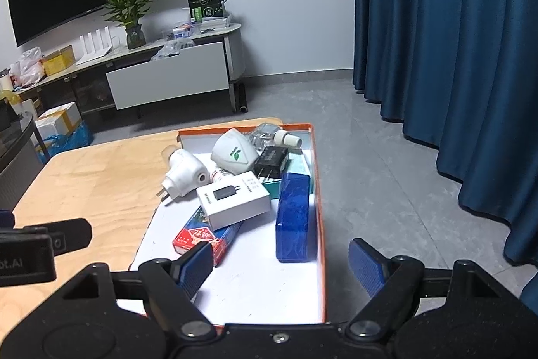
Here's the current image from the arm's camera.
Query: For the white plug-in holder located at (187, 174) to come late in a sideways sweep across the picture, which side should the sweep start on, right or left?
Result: right
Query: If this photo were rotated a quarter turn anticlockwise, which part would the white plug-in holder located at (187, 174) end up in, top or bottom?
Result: bottom
